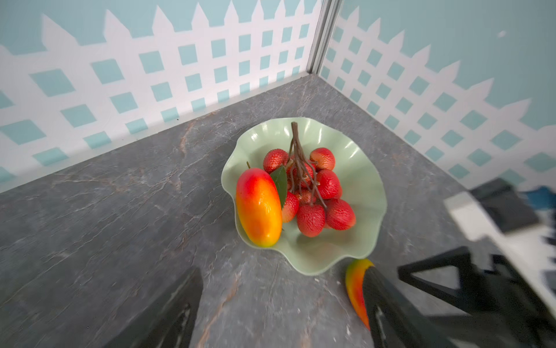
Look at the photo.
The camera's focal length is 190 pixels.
<question>From the jaws, how far left or right is the pale green fruit bowl at (311, 254)? Reply in plain English.</question>
<answer>It's 3.9 cm right.</answer>
<question>Which way should the end effector shift to line up with the mango at (257, 199), left or right? Reply in plain English.</question>
<answer>I'm going with left.</answer>
